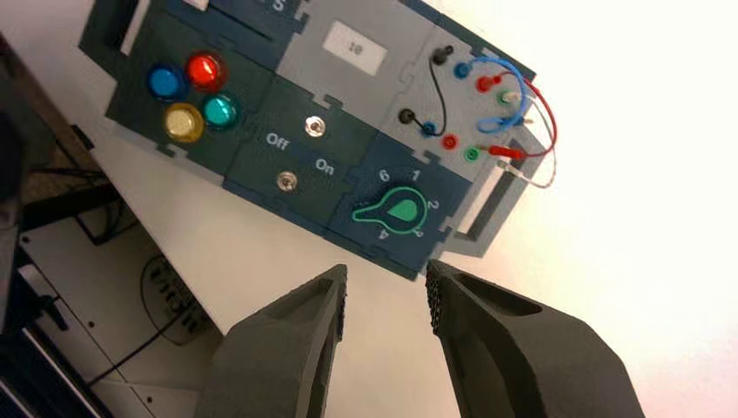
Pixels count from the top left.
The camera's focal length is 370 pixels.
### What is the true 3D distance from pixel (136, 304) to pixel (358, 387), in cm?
41.5 centimetres

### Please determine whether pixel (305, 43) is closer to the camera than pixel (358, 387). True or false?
True

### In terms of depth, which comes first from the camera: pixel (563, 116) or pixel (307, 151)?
Pixel (307, 151)

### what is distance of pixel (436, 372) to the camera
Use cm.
48.7 centimetres

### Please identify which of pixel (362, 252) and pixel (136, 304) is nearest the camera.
Pixel (362, 252)

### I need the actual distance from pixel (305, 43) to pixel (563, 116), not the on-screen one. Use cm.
30.0 centimetres

